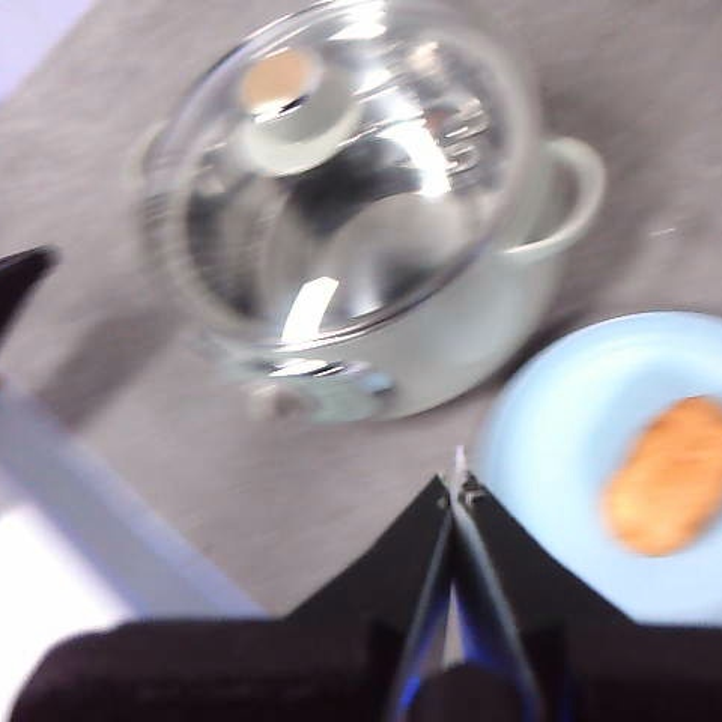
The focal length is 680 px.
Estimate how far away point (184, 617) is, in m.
0.451
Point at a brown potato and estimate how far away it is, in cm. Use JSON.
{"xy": [676, 480], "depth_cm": 35.0}
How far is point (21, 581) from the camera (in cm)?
49.4
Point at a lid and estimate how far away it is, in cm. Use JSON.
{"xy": [418, 116], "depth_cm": 46.3}
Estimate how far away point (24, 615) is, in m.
0.482
